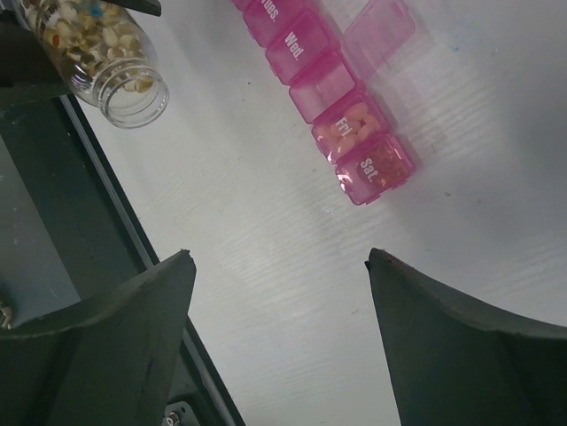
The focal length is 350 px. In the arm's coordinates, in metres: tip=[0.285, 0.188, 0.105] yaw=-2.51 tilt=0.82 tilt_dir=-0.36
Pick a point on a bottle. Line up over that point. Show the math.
Bottle: at (103, 55)
Where the gripper would land: (355, 216)
Gap right in the image ~ -0.100 m
Gap up in the image ~ 0.092 m
Image right, in the arm's axes = (cos(yaw), sin(yaw)) = (cos(-2.51), sin(-2.51)) = (-0.807, -0.590)
Image up, in the arm's axes = (-sin(yaw), cos(yaw)) = (0.590, -0.807)
Move = gap right * image right + gap up * image up = -0.100 * (-0.807, -0.590) + 0.092 * (0.590, -0.807) = (0.135, -0.015) m
Target = tip + move = (0.285, 0.188) + (0.135, -0.015) = (0.420, 0.173) m
Distance to move = sqrt(0.135**2 + (-0.015)**2) = 0.136 m
Lined up already (within 0.02 m)? 0.136 >= 0.02, so no
